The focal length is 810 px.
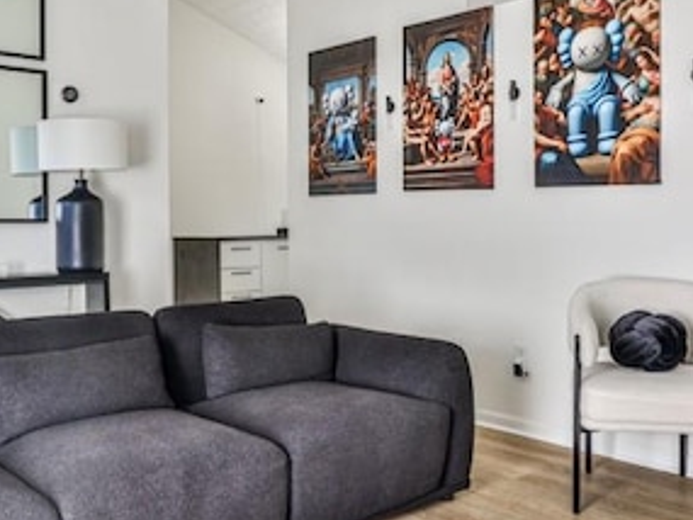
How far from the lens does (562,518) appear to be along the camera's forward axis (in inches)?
121

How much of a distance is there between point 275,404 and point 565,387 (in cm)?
171

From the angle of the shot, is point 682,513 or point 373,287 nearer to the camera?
point 682,513

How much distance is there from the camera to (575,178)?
12.8 ft

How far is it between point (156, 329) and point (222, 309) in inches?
13.0

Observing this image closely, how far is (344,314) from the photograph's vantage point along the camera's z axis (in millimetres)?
5210

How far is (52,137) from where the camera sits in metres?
4.29

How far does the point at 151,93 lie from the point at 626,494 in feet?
11.7

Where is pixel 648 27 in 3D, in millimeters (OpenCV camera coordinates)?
(1337, -1034, 3579)

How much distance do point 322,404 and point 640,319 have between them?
1382 millimetres

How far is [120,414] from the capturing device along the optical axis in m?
2.76

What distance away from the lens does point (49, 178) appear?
185 inches

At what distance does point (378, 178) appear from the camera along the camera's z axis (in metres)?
4.91

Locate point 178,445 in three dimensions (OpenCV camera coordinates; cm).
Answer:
(-51, 56, 244)

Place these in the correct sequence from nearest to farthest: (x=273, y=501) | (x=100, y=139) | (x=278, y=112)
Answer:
(x=273, y=501), (x=100, y=139), (x=278, y=112)

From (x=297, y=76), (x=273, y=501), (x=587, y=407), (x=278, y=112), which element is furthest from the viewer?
(x=278, y=112)

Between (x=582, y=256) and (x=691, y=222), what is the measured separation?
1.84ft

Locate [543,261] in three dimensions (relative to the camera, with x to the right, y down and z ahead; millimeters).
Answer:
(991, 3, 4093)

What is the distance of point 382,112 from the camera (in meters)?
4.84

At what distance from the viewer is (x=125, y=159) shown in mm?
4491

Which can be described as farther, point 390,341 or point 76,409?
point 390,341

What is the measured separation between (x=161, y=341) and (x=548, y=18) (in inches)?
95.1

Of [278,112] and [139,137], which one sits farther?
[278,112]
